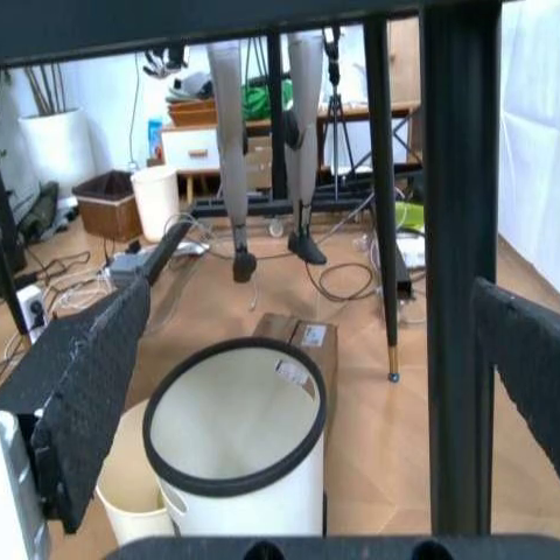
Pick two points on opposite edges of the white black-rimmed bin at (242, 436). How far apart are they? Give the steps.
Physical size ≈ 20.9 cm
Opposite edges: (144, 436), (322, 436)
Size in the image = 322 − 144 = 178 px
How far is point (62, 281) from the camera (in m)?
1.797
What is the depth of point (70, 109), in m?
2.473
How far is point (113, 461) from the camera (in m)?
0.701
